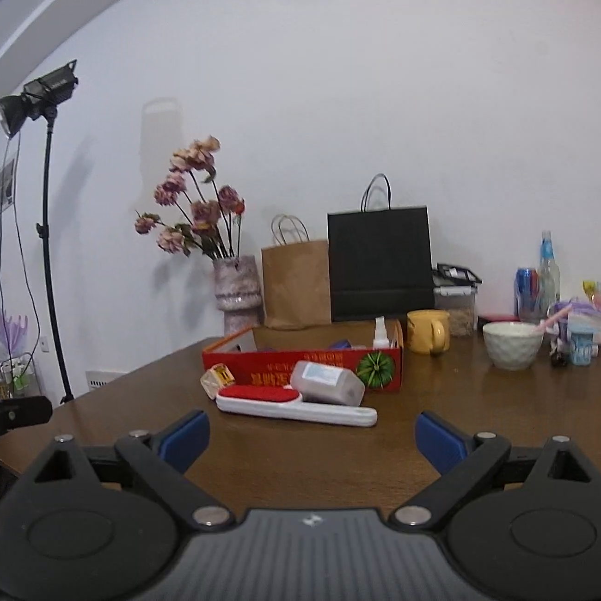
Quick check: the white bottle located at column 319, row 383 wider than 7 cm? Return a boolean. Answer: False
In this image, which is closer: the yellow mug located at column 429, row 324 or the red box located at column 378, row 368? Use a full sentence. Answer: Out of the yellow mug located at column 429, row 324 and the red box located at column 378, row 368, closest to the camera is the red box.
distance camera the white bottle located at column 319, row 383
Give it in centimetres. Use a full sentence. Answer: The camera sees the white bottle located at column 319, row 383 at a depth of 44.3 cm.
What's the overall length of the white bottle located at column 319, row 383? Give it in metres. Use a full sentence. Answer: Taking its longest dimension, the white bottle located at column 319, row 383 measures about 0.102 m.
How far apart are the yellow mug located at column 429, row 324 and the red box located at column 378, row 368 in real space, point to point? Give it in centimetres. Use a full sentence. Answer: The actual distance between the yellow mug located at column 429, row 324 and the red box located at column 378, row 368 is close to 23.1 cm.
